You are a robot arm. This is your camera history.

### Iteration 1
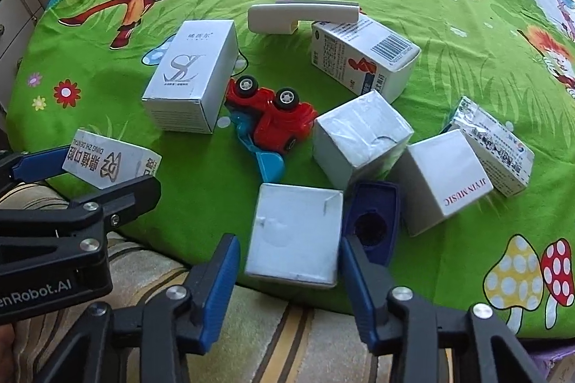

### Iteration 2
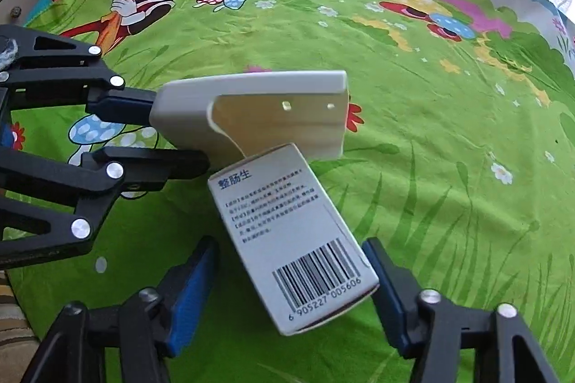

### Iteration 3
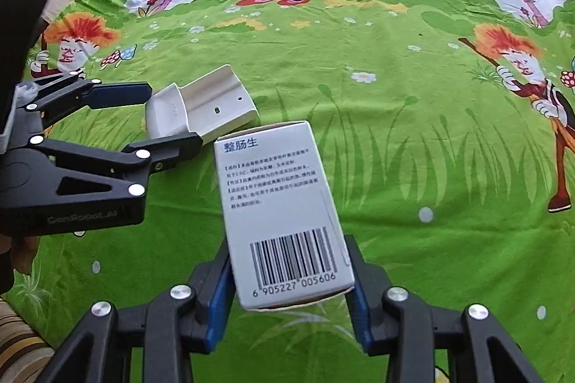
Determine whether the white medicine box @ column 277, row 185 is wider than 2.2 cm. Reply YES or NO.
YES.
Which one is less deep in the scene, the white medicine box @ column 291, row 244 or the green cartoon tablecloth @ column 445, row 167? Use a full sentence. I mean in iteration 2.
Of the white medicine box @ column 291, row 244 and the green cartoon tablecloth @ column 445, row 167, nearest the camera position is the white medicine box.
